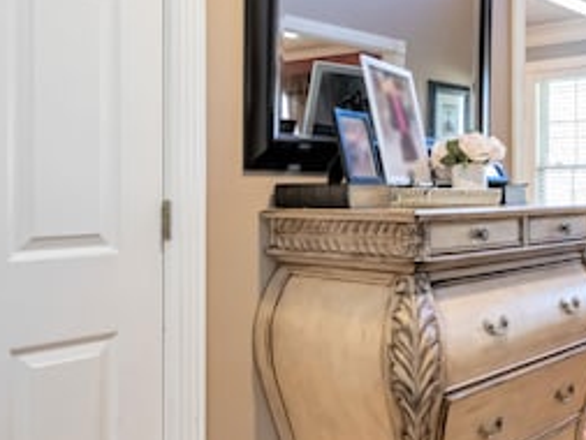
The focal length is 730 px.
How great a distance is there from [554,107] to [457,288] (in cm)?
463

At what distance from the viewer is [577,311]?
1.99 meters

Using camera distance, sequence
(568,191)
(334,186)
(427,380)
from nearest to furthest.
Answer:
(427,380), (334,186), (568,191)

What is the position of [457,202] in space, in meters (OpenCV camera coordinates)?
(0.44, -0.05, 1.90)

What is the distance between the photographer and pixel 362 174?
6.62ft

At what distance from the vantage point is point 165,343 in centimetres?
181

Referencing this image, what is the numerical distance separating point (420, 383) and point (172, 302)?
0.62m

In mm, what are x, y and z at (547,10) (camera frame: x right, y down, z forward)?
(1910, -1582, 5234)

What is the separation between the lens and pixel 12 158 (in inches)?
62.9

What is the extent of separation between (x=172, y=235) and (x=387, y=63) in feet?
2.87

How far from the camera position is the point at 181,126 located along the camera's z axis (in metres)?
1.81

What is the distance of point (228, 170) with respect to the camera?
1.92m

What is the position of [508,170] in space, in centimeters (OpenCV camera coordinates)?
(90, -21, 294)

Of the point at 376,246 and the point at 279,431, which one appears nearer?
the point at 376,246

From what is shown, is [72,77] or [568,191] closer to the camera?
[72,77]

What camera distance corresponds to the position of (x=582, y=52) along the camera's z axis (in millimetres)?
5512

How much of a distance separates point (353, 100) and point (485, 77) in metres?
0.78

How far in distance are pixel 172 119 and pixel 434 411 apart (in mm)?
902

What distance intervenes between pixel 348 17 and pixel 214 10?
1.54 ft

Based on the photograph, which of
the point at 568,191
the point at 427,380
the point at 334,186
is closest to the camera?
the point at 427,380

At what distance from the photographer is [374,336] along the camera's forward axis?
5.45 ft

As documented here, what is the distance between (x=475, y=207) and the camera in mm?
1872

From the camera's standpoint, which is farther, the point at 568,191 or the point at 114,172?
the point at 568,191
